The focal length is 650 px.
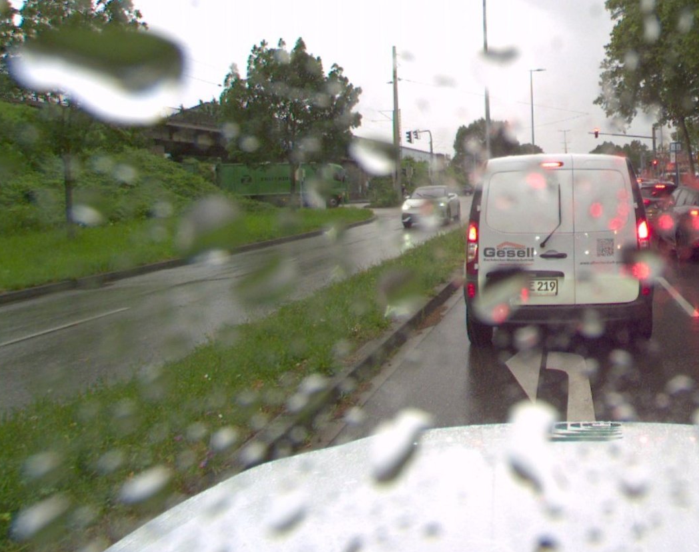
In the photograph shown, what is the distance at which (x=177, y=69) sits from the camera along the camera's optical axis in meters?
21.6

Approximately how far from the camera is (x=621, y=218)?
5258 mm

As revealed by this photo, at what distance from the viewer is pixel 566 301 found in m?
5.38

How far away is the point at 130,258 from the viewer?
1736cm

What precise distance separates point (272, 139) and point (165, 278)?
21.3 m

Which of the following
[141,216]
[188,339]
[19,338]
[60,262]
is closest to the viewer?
[188,339]

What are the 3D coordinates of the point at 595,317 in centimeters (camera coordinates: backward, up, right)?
(-536, -40, 210)

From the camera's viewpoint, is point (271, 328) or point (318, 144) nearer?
point (271, 328)

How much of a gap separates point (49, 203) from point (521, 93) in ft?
81.5

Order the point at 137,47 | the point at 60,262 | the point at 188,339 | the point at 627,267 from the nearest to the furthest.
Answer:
1. the point at 627,267
2. the point at 188,339
3. the point at 60,262
4. the point at 137,47

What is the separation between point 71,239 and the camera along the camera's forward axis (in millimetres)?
21478

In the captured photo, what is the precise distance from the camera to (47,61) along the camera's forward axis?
21548 mm

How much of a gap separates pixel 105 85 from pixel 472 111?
15.9 metres

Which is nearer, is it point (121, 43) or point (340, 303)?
point (340, 303)

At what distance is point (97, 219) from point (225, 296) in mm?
16331

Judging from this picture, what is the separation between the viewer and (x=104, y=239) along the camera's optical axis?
73.6 ft

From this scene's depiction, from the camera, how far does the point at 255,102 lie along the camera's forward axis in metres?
33.2

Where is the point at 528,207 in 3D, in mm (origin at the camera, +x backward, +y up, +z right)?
(-5482, 556, 1552)

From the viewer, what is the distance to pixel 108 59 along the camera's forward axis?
2048 cm

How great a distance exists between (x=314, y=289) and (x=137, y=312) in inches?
98.2

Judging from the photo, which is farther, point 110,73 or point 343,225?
point 343,225

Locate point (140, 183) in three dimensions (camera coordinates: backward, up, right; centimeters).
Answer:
(-3392, 440, -887)

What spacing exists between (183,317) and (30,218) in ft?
52.5
